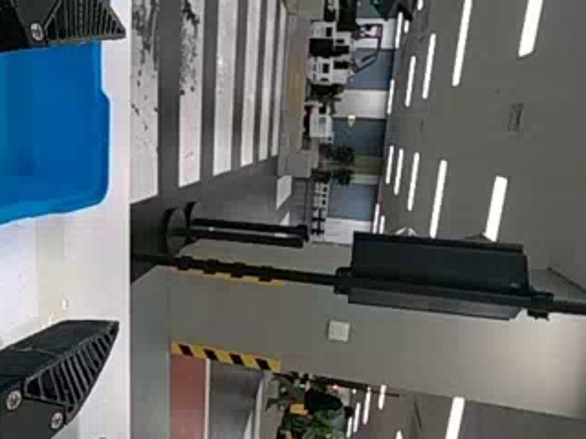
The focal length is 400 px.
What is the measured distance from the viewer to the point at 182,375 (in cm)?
306.8

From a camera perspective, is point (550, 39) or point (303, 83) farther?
point (303, 83)

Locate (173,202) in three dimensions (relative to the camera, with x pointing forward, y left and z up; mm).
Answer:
(2615, 811, 118)

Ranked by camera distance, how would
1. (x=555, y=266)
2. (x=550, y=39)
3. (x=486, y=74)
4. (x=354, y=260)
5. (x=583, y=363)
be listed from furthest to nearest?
(x=486, y=74)
(x=550, y=39)
(x=555, y=266)
(x=583, y=363)
(x=354, y=260)

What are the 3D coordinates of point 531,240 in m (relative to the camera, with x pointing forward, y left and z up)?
(3.446, -1.975, -0.175)

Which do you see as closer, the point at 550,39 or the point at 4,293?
the point at 4,293

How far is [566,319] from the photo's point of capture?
2.363m

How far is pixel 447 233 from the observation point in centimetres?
571.4

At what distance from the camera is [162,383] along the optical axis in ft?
8.873

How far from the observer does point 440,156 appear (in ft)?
21.569

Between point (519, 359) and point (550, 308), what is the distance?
40.08 inches

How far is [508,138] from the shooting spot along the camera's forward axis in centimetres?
414.0

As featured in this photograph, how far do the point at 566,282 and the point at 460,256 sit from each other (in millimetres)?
1639

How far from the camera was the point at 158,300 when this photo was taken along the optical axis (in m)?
2.506

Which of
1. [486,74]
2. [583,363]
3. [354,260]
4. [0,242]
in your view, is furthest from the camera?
[486,74]

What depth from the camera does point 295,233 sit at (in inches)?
109.38

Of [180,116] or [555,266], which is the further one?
[555,266]

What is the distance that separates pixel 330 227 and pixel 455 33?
25.315 ft

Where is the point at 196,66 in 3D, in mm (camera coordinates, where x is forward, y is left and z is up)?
(2785, 692, 1099)

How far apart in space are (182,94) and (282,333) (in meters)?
1.728

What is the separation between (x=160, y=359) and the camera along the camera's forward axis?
264.0 cm

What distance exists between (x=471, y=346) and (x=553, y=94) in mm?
2237

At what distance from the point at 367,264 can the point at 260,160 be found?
3779 millimetres
